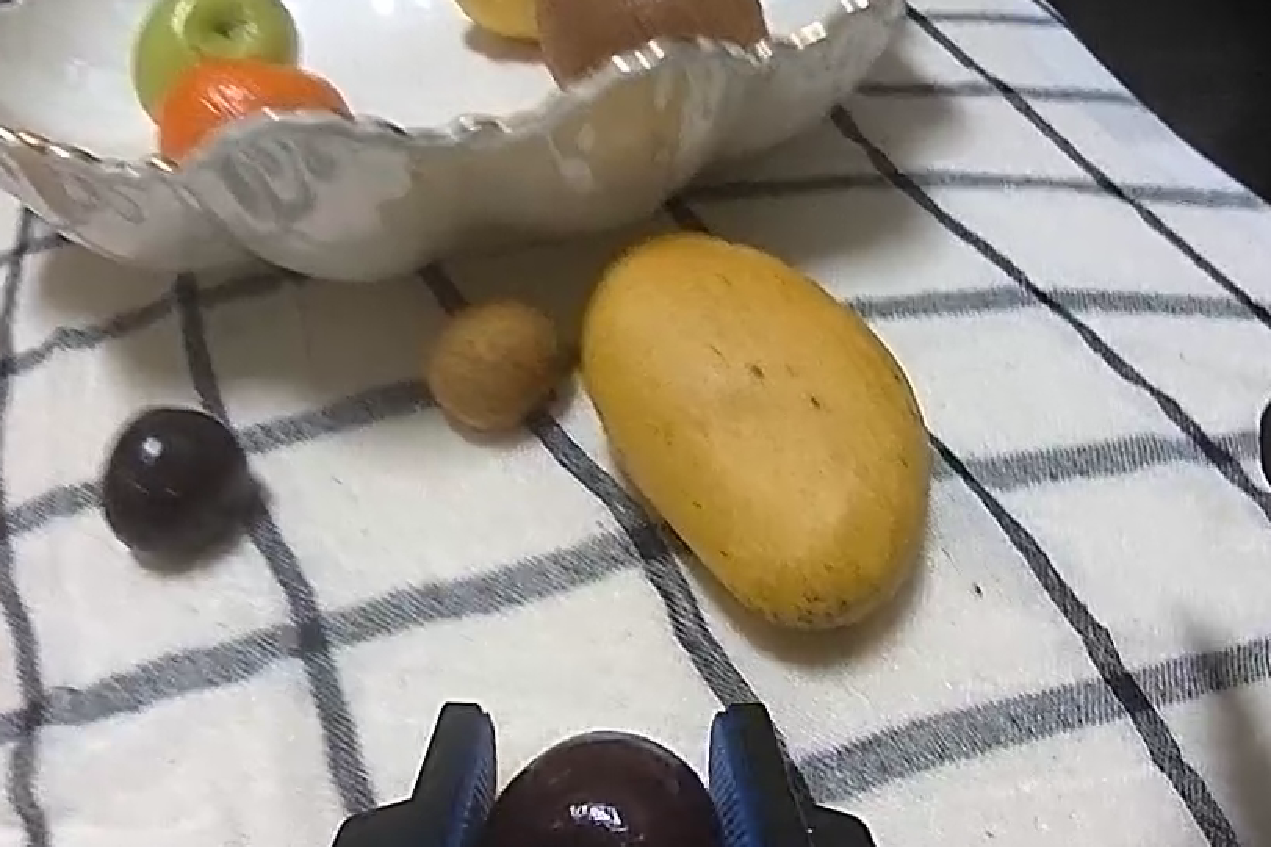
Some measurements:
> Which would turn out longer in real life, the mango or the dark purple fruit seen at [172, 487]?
The mango
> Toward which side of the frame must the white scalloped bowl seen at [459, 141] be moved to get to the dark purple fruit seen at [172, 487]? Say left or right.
Left
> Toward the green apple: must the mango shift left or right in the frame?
Left
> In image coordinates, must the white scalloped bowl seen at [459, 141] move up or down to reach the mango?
Down
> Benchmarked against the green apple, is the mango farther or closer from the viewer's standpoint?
Closer
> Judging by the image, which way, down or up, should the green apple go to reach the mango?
Down
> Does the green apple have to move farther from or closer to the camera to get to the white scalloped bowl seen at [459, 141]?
Closer
